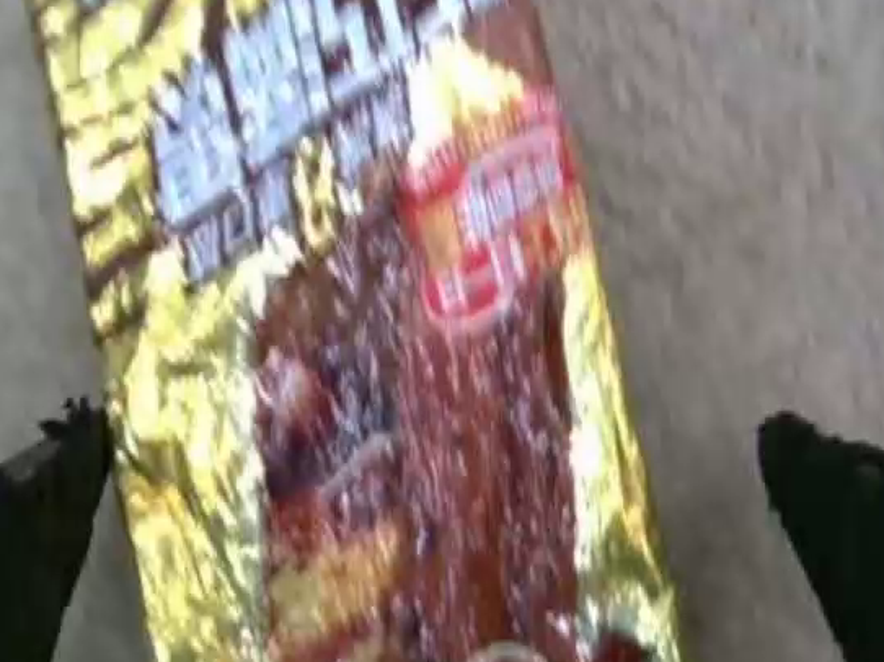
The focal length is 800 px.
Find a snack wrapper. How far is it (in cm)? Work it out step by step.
Location: (398, 434)
Edge pixels: (116, 474), (620, 383)
Apparent span = √((620 - 116)² + (474 - 383)²) = 512 px
Physical span ≈ 7.5 cm
Distance from the camera = focal length × physical span / apparent span = 800 × 7.5 / 512 = 11.7 cm
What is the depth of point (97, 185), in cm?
12.1
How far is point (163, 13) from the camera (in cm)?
12.3
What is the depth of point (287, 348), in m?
0.118
